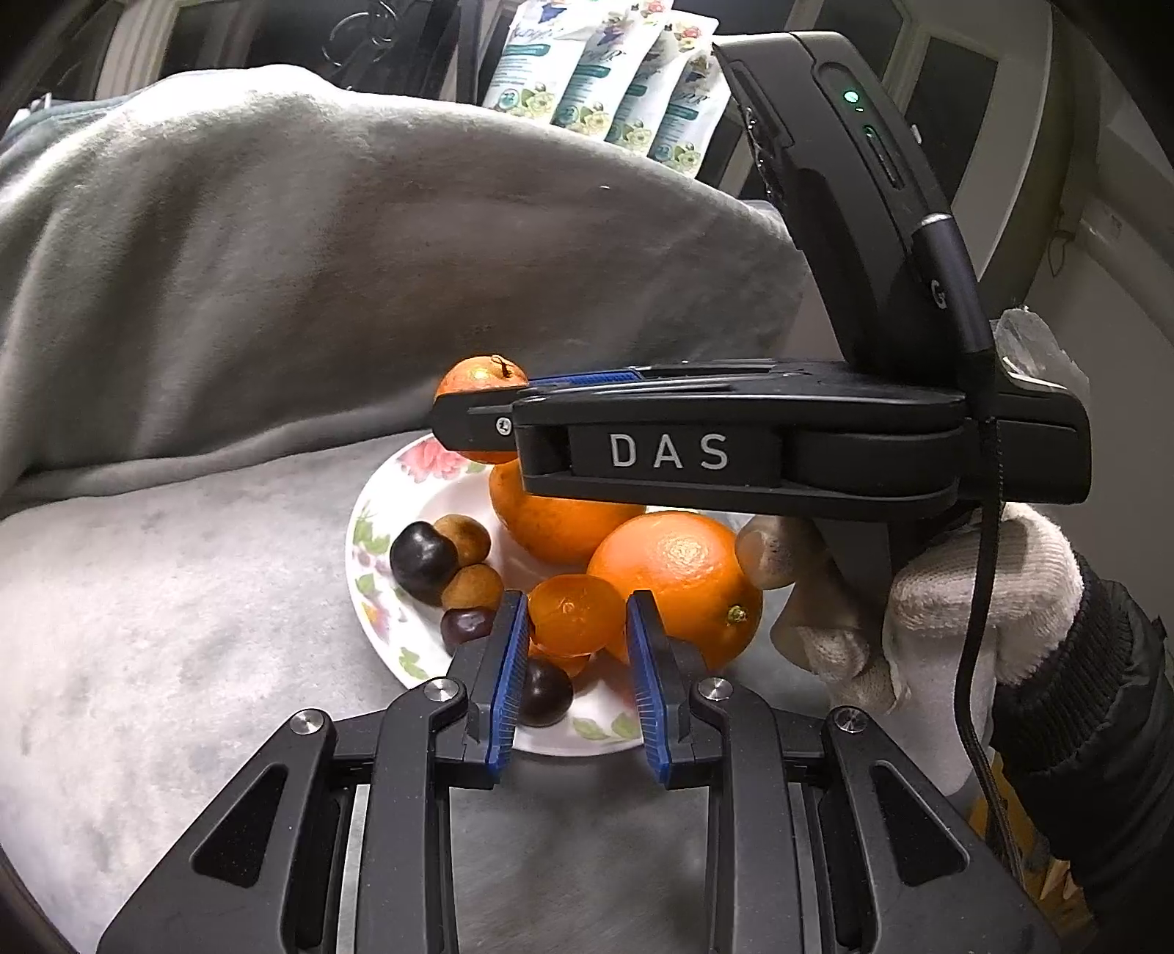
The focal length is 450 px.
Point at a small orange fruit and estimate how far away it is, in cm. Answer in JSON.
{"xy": [577, 610], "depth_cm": 11.5}
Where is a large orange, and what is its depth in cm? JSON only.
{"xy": [679, 555], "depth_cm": 14.8}
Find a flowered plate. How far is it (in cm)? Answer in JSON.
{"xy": [425, 481], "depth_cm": 21.3}
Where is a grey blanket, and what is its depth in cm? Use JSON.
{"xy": [246, 269], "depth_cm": 14.8}
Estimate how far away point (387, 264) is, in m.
0.189
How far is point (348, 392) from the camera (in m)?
0.235
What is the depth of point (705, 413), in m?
0.068
